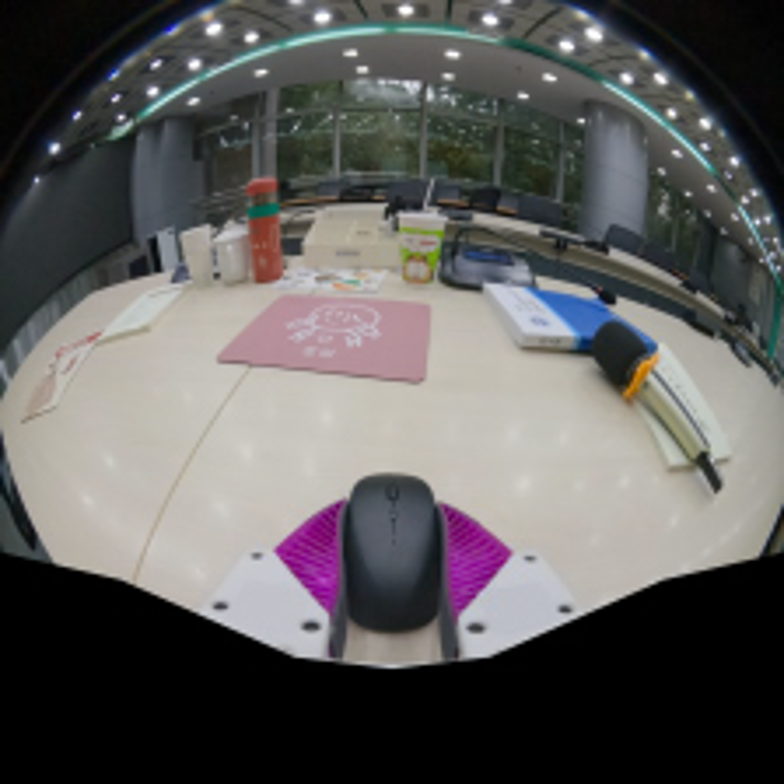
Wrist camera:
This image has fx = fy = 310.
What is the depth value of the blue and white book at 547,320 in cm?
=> 40.3 centimeters.
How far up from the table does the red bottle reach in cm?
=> 20.9 centimeters.
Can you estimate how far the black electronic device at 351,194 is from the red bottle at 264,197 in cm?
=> 228.6 centimeters.
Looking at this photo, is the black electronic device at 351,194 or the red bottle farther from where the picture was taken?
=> The black electronic device.
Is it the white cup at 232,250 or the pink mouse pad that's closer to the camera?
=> The pink mouse pad.
